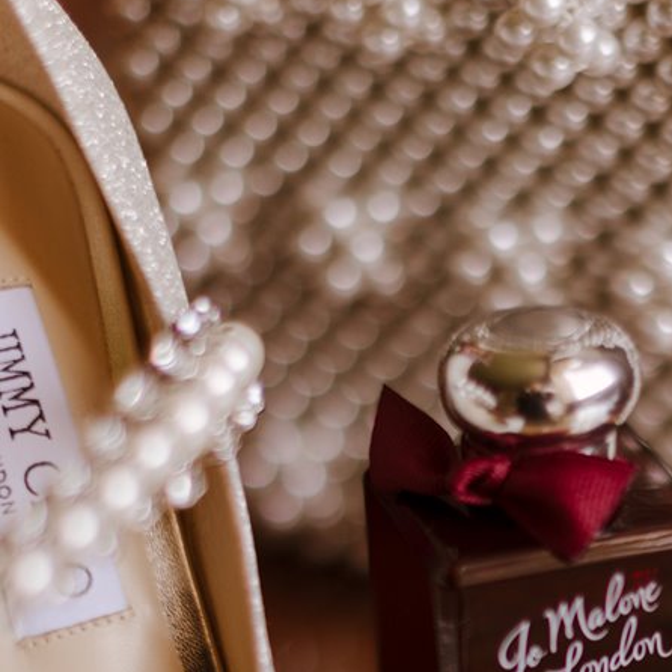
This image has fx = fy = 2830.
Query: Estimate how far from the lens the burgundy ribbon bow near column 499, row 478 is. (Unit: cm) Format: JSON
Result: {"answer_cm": 43.2}
